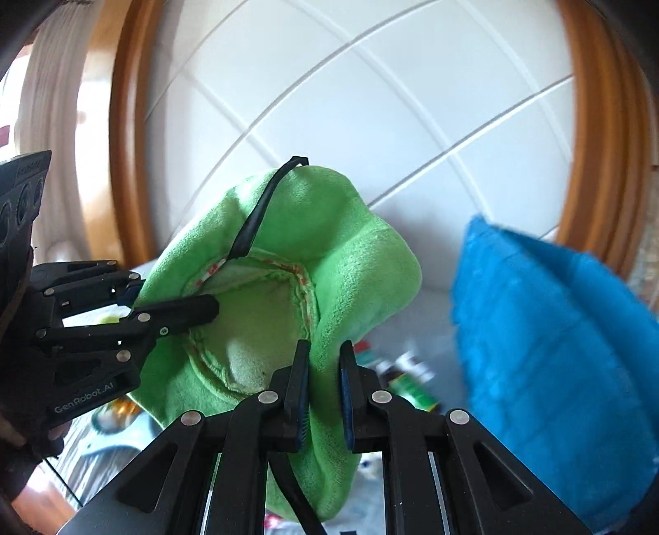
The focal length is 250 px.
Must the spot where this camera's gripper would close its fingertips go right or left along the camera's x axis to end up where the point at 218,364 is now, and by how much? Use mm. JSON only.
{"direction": "left", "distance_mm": 62}

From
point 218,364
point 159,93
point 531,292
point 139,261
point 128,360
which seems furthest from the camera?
point 139,261

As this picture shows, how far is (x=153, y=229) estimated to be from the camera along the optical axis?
862mm

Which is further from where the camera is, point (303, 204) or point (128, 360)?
point (303, 204)

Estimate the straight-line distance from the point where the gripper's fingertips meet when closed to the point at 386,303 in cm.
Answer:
3.9

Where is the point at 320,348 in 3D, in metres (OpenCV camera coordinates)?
(-0.002, 0.029, 0.108)

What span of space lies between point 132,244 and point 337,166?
33.49 inches

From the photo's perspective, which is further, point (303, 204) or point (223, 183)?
point (223, 183)

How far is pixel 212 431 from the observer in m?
0.063

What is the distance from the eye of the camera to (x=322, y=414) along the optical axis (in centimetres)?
9.9

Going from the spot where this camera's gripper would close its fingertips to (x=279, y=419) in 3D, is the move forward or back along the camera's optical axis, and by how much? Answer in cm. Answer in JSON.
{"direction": "back", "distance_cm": 5.6}

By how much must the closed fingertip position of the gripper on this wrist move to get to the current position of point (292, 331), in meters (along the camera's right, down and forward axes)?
(-0.019, -0.009, 0.009)

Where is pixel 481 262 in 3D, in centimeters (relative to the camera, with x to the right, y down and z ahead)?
(28.2, -3.3, 39.3)

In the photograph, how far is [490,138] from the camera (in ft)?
1.755

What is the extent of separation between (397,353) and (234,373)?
45.2 cm

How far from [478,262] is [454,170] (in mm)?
363

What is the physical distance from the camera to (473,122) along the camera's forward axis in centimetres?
52.6

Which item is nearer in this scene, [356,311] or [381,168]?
[356,311]

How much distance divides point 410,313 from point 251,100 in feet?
2.581

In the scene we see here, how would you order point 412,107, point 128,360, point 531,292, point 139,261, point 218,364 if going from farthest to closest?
1. point 139,261
2. point 412,107
3. point 531,292
4. point 218,364
5. point 128,360

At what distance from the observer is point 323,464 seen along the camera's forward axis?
0.309 feet

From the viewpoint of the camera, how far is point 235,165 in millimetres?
723

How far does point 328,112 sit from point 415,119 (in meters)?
0.243

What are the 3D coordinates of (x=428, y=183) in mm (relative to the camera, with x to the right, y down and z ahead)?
(300, -280, 649)

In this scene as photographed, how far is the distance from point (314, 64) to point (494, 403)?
2.858ft

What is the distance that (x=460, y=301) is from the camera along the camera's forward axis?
476 millimetres

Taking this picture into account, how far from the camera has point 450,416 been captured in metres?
0.064
